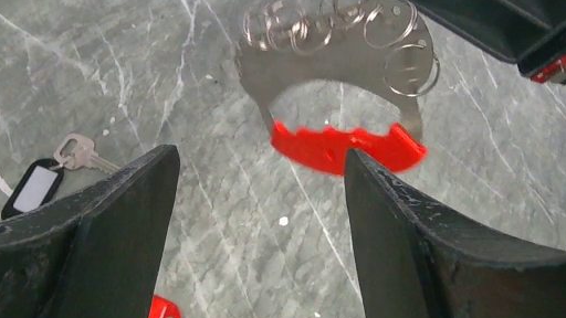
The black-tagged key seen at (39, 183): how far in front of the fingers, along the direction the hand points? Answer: 0.057 metres
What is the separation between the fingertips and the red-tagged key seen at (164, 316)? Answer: 0.174 metres
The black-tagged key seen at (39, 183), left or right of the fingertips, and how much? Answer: left by 0.156 metres
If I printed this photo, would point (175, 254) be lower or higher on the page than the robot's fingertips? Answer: lower
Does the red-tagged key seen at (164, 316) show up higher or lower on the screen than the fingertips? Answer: lower
